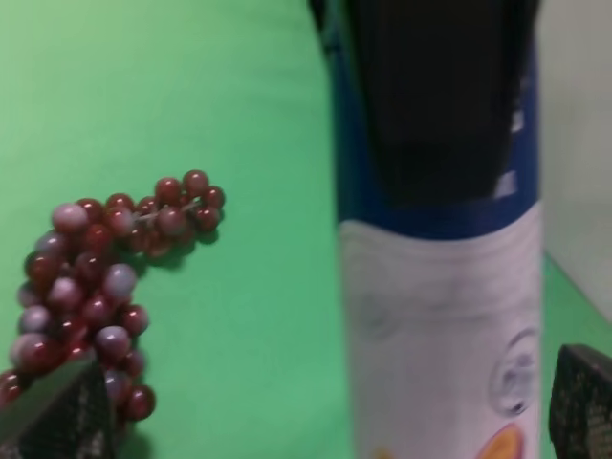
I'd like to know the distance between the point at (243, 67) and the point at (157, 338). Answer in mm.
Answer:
282 millimeters
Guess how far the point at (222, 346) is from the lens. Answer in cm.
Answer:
36.0 centimeters
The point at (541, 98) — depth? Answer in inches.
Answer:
18.1 inches
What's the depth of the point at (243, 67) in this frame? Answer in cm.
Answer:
52.9 centimeters
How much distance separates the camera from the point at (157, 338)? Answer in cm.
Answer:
34.9 centimeters
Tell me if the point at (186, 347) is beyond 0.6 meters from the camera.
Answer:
no
